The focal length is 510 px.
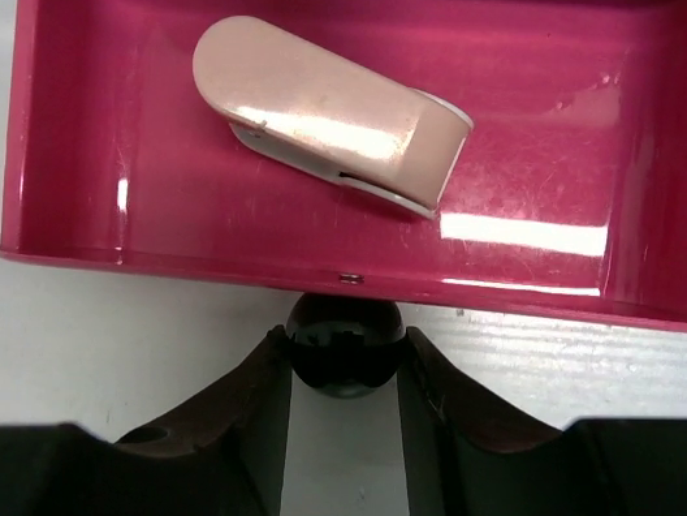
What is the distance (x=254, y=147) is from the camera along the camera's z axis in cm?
14.5

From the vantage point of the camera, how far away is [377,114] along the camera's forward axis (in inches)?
4.38

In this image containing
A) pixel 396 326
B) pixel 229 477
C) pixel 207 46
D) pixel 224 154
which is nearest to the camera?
pixel 229 477

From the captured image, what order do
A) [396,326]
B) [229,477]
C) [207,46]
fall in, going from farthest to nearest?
[396,326] → [207,46] → [229,477]

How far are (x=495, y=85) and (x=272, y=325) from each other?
0.097 meters

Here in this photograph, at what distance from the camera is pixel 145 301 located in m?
0.160

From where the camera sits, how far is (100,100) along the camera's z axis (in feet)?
0.472

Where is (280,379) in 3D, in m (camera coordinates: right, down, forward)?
(-0.014, 0.028, 0.117)

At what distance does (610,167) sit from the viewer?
145 millimetres

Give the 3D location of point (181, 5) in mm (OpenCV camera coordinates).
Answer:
(-47, -74, 149)

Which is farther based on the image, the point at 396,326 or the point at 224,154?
the point at 224,154

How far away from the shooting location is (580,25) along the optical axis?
14.4cm

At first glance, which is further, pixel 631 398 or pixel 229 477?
pixel 631 398

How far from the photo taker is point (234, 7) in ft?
0.491

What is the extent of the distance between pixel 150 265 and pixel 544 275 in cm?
11.0

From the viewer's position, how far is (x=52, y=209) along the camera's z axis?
13.0 centimetres

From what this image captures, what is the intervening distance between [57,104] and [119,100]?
22 mm

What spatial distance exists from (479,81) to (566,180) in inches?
1.51

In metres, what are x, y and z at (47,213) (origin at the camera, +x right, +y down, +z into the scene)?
(-0.074, -0.011, 0.128)

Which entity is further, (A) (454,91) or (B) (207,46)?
(A) (454,91)

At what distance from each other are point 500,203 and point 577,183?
0.023 metres

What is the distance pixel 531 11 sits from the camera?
0.473ft

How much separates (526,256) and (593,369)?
0.130ft
